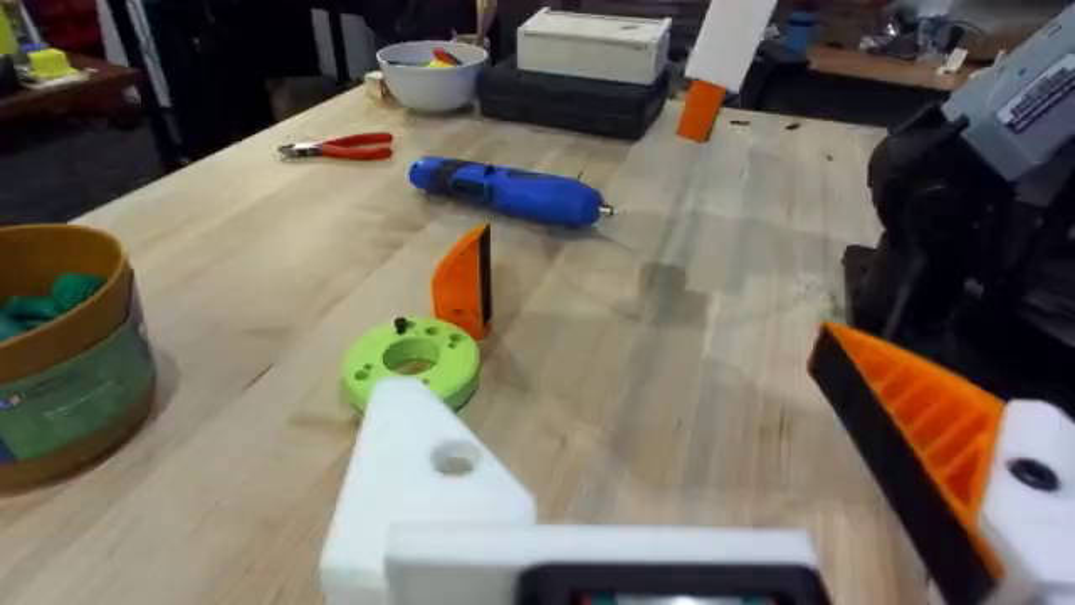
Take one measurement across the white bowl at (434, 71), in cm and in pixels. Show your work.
Actual size: about 12.4 cm
Edges: (383, 77), (477, 77)
Apparent size = 477 - 383 = 94 px
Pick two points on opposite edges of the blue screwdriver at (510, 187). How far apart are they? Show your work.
Actual size: about 4.4 cm
Edges: (506, 213), (514, 169)
Apparent size = sqrt((514 - 506)^2 + (213 - 169)^2) = 45 px
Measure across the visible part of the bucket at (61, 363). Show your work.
Actual size: about 14.7 cm
Edges: (78, 226), (78, 469)
Apparent size = 469 - 226 = 243 px
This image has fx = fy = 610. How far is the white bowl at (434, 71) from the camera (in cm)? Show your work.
Distance = focal length * actual size / apparent size = 610 * 12.4 / 94 = 80.5 cm
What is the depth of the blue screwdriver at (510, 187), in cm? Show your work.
Distance = focal length * actual size / apparent size = 610 * 4.4 / 45 = 59.6 cm
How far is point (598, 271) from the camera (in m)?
0.532
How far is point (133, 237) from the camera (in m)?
0.562
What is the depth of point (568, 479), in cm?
35.0
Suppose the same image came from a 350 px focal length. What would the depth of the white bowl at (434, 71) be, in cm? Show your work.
Distance = focal length * actual size / apparent size = 350 * 12.4 / 94 = 46.2 cm
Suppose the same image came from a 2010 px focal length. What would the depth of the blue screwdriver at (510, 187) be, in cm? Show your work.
Distance = focal length * actual size / apparent size = 2010 * 4.4 / 45 = 196.5 cm
